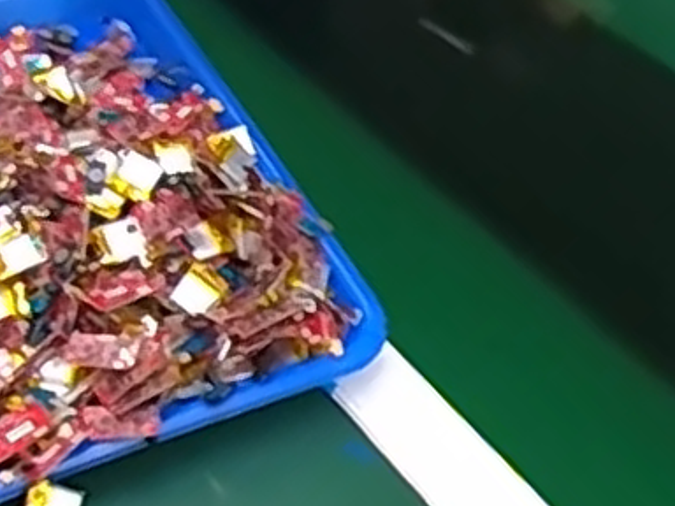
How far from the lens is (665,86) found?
1206 millimetres

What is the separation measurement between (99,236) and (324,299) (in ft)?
0.34

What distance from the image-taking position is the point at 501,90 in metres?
1.37

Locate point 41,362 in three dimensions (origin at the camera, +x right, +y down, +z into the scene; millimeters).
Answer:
(-123, 45, 464)

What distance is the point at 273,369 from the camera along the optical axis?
48.1cm

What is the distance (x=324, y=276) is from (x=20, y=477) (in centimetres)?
16.1

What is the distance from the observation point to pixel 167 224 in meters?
0.49

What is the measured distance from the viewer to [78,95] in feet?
1.99

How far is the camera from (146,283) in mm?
488

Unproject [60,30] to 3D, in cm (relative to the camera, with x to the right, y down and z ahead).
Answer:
(-16.2, -13.0, 64.1)

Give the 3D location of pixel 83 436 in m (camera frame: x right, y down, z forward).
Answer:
(-0.099, 0.071, 0.438)

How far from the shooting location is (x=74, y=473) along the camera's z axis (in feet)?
1.45

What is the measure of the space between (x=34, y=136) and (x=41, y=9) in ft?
0.41

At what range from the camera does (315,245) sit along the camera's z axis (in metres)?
0.51

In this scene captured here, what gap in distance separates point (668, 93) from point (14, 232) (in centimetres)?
87.4

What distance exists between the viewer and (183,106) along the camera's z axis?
0.58 m

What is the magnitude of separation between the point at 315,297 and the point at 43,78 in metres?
0.21
